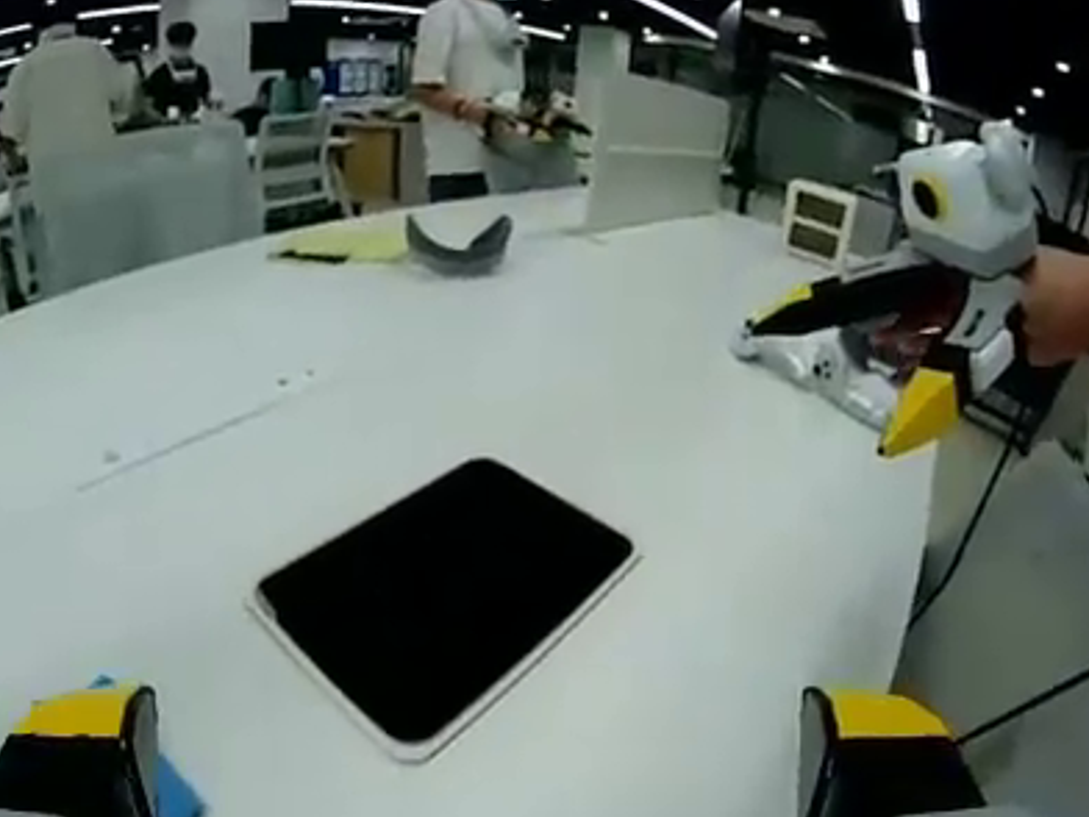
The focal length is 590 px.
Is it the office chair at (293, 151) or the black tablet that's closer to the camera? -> The black tablet
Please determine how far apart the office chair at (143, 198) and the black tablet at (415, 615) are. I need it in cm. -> 101.3 cm
